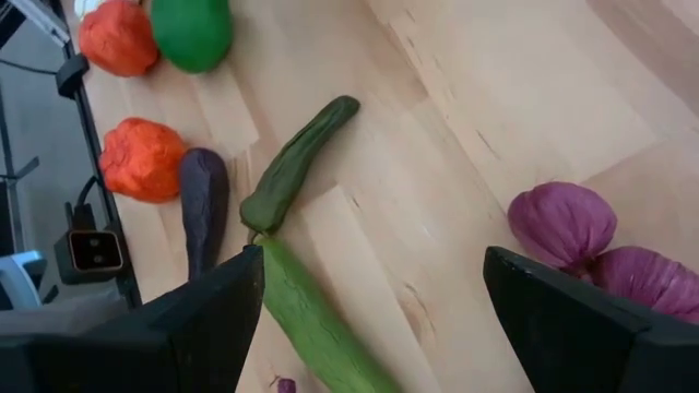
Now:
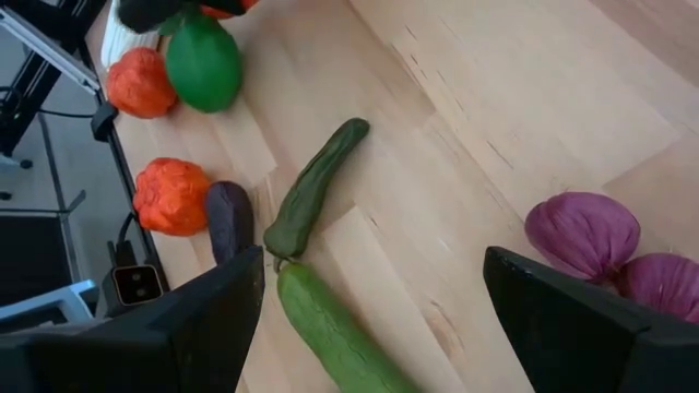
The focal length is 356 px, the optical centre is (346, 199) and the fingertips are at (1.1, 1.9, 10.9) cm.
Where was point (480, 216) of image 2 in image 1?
[462, 203]
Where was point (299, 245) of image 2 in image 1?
[277, 219]
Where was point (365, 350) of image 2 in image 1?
[336, 329]
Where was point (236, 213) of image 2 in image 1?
[212, 182]
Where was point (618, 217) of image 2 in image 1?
[599, 209]
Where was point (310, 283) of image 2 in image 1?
[285, 259]
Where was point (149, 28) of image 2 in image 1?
out of view
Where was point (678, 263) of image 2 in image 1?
[649, 256]
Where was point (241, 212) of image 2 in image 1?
[218, 182]
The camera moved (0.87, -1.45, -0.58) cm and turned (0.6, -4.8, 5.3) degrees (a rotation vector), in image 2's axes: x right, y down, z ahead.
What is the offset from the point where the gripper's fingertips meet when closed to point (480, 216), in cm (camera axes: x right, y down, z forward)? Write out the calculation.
Match in image 1: (462, 203)
Lens distortion: small
Without the rotation = (462, 203) rotated by (-0.6, 4.8, -5.3) degrees = (496, 194)
Shift in y = 194 - 216 = -22 px
Pixels from centre = 194 - 199 = -5 px
Depth = (focal length × move down - pixels from centre × move ahead) / shift = (356 × (-1.45) - (-5) × (-0.58)) / (-22) = (-516.2 - 2.9) / (-22) = -519.1 / (-22) = 23.6 cm
Right of the camera = (x - centre x) × depth / focal length = (480 - 346) × 23.6 / 356 = 8.9 cm
Down from the camera = (y - centre y) × depth / focal length = (216 - 199) × 23.6 / 356 = 1.1 cm
From the fingertips = (right, down, depth) - fingertips = (8.9, 1.1, 23.6) - (1.1, 1.9, 10.9) = (7.8, -0.8, 12.7) cm
Would the fingertips close on that exact spot? no
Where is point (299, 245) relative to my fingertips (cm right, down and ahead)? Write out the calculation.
Match in image 1: (277, 219)
Lens distortion: small
Without the rotation = (277, 219) rotated by (-0.6, 4.8, -5.3) degrees = (310, 227)
Shift in y = 227 - 245 = -18 px
Pixels from centre = 227 - 199 = 28 px
Depth = (focal length × move down - pixels from centre × move ahead) / shift = (356 × (-1.45) - 28 × (-0.58)) / (-18) = (-516.2 - (-16.24)) / (-18) = -499.96 / (-18) = 27.8 cm
Right of the camera = (x - centre x) × depth / focal length = (299 - 346) × 27.8 / 356 = -3.7 cm
Down from the camera = (y - centre y) × depth / focal length = (245 - 199) × 27.8 / 356 = 3.6 cm
From the fingertips = (right, down, depth) - fingertips = (-3.7, 3.6, 27.8) - (1.1, 1.9, 10.9) = (-4.8, 1.7, 16.9) cm
Would the fingertips close on that exact spot? no
